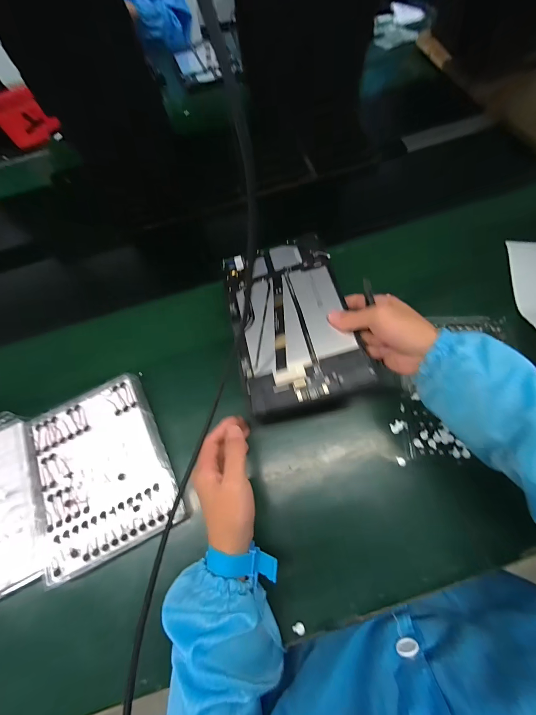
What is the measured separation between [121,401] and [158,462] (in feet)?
0.347

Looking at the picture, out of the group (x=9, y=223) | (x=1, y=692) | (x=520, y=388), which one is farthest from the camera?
(x=9, y=223)

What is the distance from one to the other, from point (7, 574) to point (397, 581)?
0.462 meters

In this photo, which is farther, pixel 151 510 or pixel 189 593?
pixel 151 510

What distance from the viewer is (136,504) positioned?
37.5cm

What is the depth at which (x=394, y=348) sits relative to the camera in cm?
32.6

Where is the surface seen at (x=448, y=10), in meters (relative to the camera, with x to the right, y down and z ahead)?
(0.445, -0.855, 0.728)

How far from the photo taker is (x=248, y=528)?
29.4 cm

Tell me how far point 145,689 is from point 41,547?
0.645 feet

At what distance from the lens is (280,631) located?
32.4 cm

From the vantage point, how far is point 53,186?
2.280ft

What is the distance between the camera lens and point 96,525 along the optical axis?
1.211 feet

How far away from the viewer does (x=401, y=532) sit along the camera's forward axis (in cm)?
34.9

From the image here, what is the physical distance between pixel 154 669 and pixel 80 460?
0.254 m

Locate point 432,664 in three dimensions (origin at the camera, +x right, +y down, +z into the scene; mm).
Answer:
(133, 247, 238)

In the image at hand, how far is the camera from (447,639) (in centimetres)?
26.9

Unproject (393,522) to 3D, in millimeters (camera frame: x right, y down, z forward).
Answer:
(150, 197, 354)

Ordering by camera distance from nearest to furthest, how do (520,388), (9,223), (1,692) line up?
(520,388) < (1,692) < (9,223)

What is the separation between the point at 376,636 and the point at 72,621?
33.9 cm

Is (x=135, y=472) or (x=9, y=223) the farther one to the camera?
(x=9, y=223)

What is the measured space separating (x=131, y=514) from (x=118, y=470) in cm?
5.9

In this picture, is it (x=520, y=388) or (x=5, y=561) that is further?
(x=5, y=561)

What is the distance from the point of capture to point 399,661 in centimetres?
25.6
